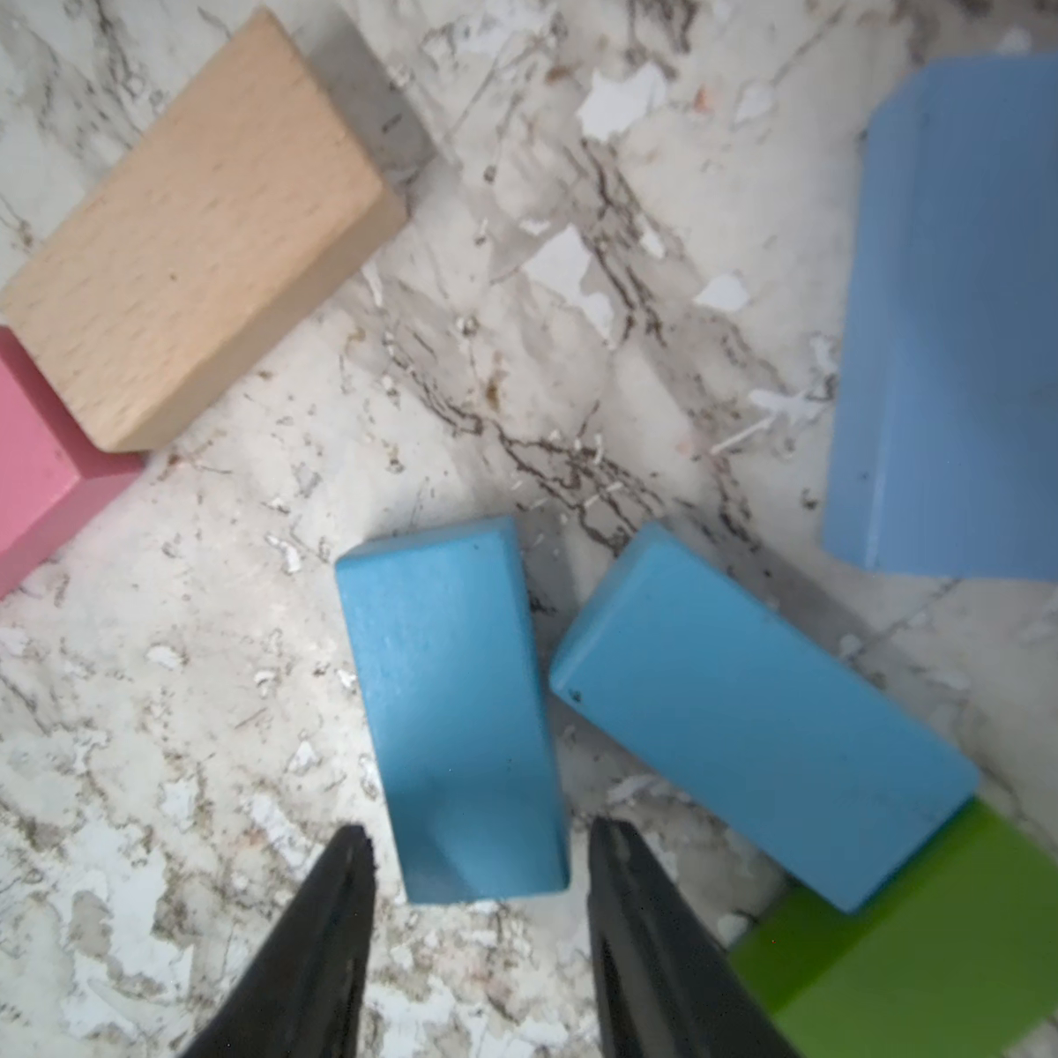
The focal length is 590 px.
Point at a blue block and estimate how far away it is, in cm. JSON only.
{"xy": [458, 704], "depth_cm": 9.4}
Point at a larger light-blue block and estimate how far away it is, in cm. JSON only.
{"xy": [993, 312], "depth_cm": 7.7}
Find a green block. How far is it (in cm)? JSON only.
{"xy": [935, 933], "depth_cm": 8.9}
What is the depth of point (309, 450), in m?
0.11
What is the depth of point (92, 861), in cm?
12.7
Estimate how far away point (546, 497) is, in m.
0.10
